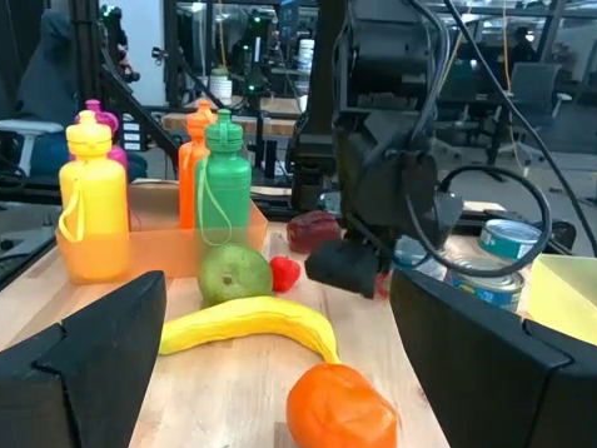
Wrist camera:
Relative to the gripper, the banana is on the left.
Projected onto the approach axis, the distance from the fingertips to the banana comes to 24.0 cm.
